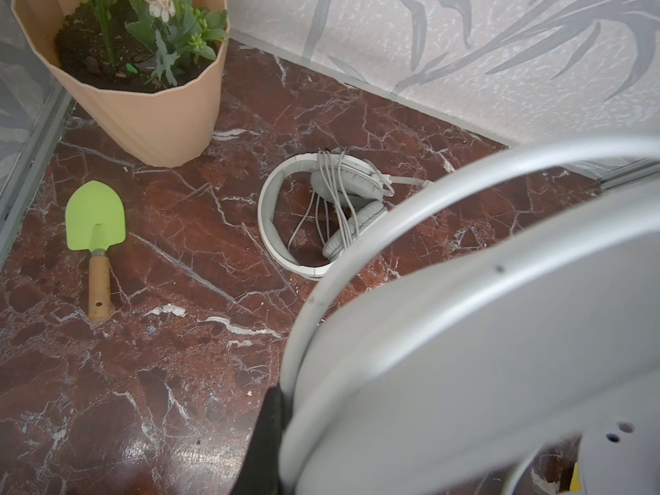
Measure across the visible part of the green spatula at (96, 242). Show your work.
Physical size ≈ 19.3 cm
Opposite edges: (92, 180), (102, 320)
Size in pixels = sqrt((102 - 92)^2 + (320 - 180)^2) = 140 px
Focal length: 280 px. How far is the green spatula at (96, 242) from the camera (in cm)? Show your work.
Depth = focal length * physical size / size in pixels = 280 * 19.3 / 140 = 38.6 cm
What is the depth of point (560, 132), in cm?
62.4
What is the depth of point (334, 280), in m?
0.07
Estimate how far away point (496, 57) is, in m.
0.51
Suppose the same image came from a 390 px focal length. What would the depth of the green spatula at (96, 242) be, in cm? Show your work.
Depth = focal length * physical size / size in pixels = 390 * 19.3 / 140 = 53.8 cm
